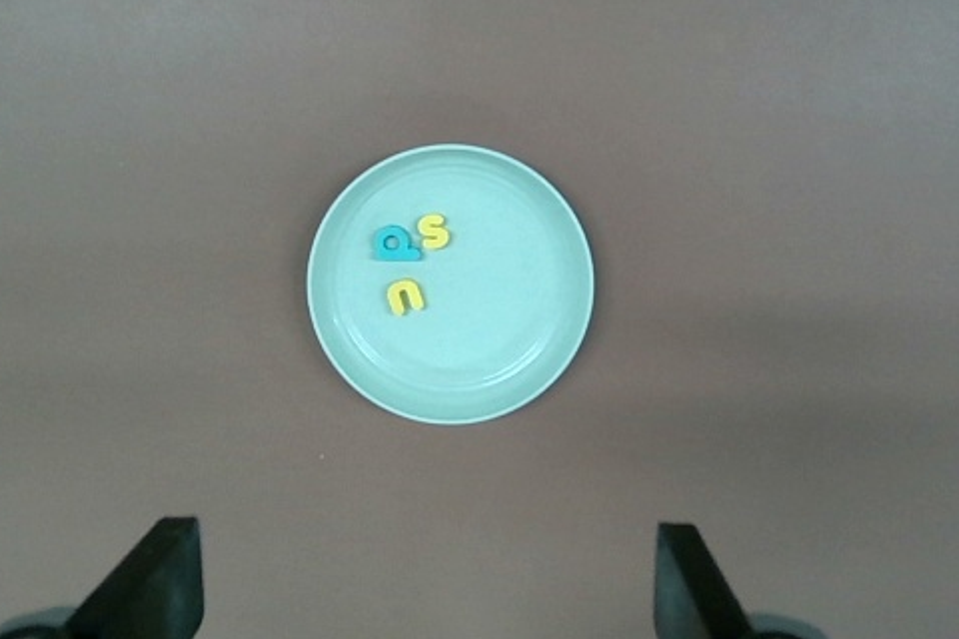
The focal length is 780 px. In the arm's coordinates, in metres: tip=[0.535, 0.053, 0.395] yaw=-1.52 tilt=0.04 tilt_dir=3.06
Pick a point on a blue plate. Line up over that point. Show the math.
Blue plate: pixel (496, 330)
Where the gripper would land: (468, 259)
Error right in the picture: about 0.019 m
Error up in the picture: about -0.052 m
Picture right, in the arm's axes = (cos(yaw), sin(yaw)) = (cos(-1.52), sin(-1.52)) = (0.051, -0.999)
Picture up, in the arm's axes = (-sin(yaw), cos(yaw)) = (0.999, 0.051)
Move = error right * picture right + error up * picture up = 0.019 * (0.051, -0.999) + (-0.052) * (0.999, 0.051) = (-0.051, -0.022) m
New position = tip + move = (0.535, 0.053) + (-0.051, -0.022) = (0.484, 0.031) m
Length of the move = sqrt((-0.051)^2 + (-0.022)^2) = 0.056 m
Lined up already (within 0.02 m)? 0.056 >= 0.02, so no
